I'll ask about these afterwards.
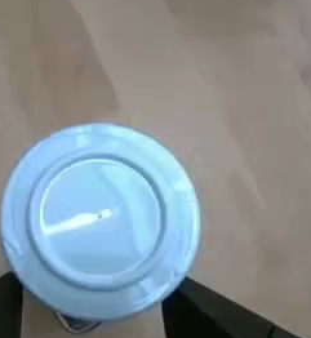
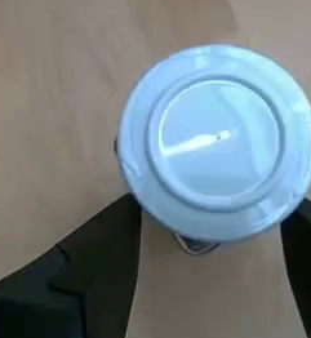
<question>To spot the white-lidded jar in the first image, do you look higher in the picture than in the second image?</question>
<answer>no</answer>
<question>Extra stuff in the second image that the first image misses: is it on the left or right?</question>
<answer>left</answer>
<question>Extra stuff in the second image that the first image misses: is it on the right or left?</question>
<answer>left</answer>
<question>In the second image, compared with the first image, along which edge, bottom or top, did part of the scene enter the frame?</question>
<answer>bottom</answer>
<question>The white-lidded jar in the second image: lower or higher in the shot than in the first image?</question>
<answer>higher</answer>
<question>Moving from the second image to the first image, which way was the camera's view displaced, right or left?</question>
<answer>right</answer>
